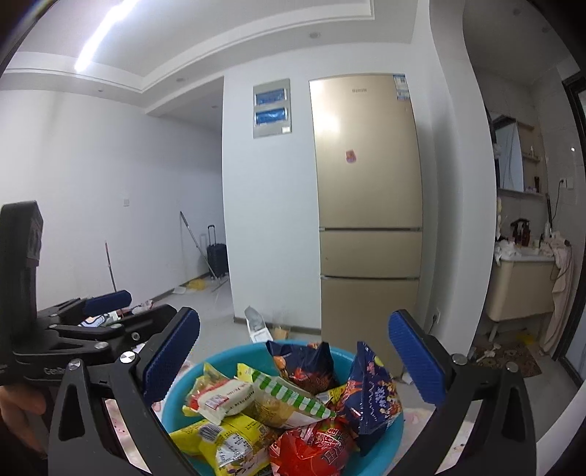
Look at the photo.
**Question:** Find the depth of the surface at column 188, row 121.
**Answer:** Close to 2.68 meters.

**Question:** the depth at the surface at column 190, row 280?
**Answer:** The depth is 3.05 meters.

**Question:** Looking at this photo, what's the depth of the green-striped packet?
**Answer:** It's roughly 0.22 meters from the lens.

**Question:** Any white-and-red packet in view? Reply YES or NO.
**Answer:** YES

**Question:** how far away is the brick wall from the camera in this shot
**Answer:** I don't see a brick wall.

